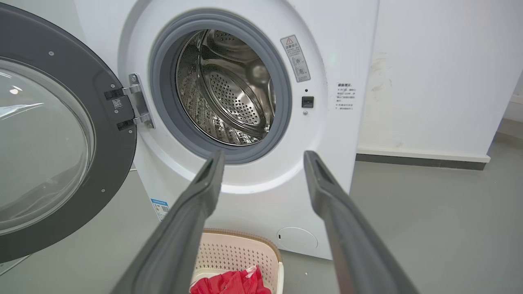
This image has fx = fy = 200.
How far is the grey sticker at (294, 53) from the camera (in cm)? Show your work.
Physical size ~ 8.1 cm
Endpoints: (287, 36), (305, 80)
Size in pixels = sqrt((305 - 287)**2 + (80 - 36)**2) = 48 px
Distance = focal length * physical size / size in pixels = 200 * 8.1 / 48 = 33.8 cm
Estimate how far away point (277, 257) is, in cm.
46.9
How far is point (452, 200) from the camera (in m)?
0.757
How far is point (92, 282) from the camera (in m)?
0.595
